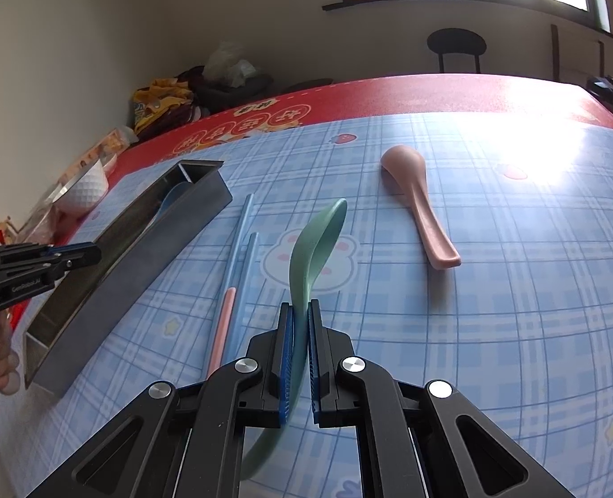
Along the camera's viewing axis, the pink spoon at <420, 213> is 173 millimetres out.
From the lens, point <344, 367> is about 75 millimetres away.
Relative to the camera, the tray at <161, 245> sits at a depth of 213 millimetres.
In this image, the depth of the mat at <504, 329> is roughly 110 millimetres.
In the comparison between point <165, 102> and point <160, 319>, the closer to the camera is point <160, 319>.
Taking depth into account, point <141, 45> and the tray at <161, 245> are 1276 millimetres apart.
